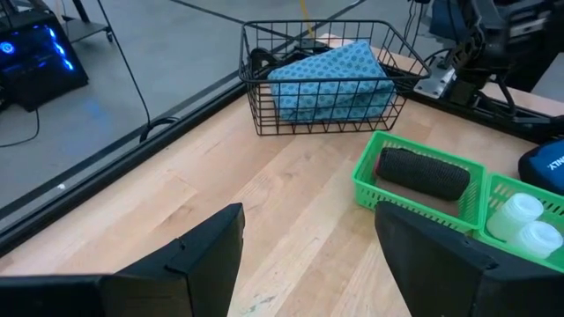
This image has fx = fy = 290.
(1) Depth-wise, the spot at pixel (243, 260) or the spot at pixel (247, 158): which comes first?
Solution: the spot at pixel (243, 260)
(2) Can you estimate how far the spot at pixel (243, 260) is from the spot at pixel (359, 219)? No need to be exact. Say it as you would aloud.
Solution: sixteen centimetres
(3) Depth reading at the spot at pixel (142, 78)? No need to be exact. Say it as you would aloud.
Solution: two hundred thirty-four centimetres
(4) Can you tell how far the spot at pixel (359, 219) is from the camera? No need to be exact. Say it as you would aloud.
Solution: thirty-nine centimetres
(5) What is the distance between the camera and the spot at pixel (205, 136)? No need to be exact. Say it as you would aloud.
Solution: fifty centimetres
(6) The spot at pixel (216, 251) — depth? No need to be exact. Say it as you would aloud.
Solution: seven centimetres
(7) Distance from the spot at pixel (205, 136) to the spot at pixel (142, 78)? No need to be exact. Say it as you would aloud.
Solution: two hundred twenty centimetres
